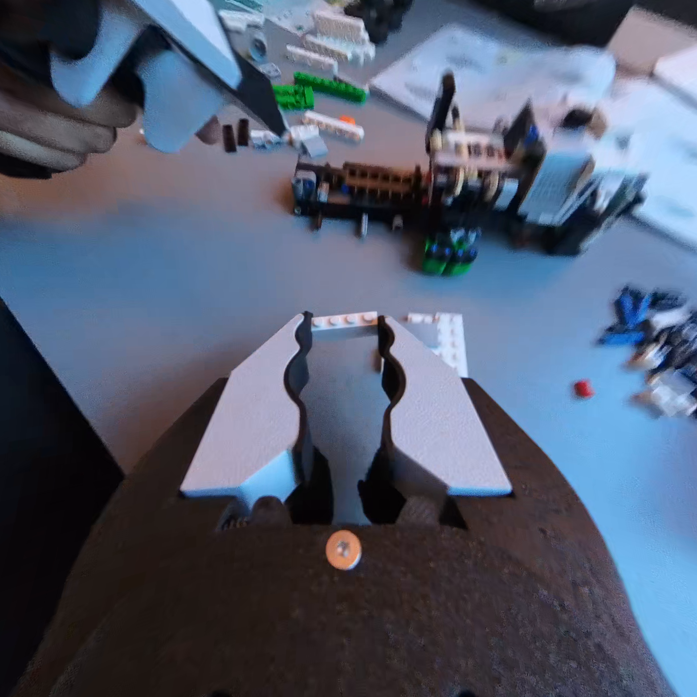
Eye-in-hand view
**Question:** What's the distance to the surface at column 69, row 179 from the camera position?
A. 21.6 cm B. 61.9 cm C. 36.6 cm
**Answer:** A.

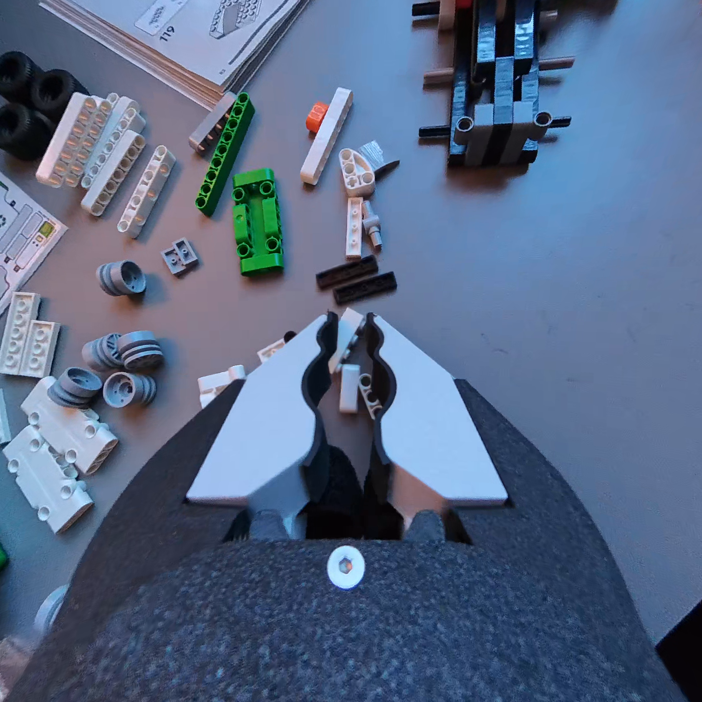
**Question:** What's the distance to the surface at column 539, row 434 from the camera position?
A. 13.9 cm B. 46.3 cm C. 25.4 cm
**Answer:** A.

